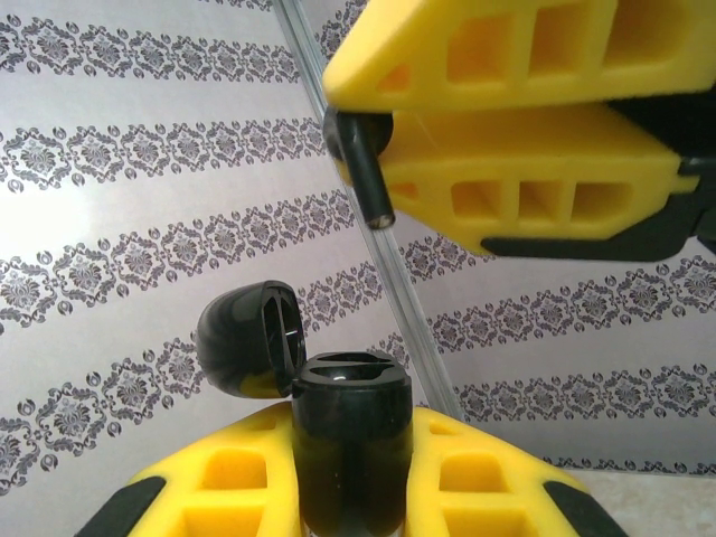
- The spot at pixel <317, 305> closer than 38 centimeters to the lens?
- No
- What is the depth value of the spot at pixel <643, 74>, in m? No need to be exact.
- I'd say 0.07 meters.
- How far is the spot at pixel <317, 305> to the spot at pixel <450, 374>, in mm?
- 284 millimeters or so.
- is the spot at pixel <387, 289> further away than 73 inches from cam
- No
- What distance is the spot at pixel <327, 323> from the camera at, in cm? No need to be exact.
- The depth is 68 centimeters.
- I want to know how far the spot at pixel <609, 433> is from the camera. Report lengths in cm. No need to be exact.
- The camera is 63 centimeters from the spot at pixel <609, 433>.
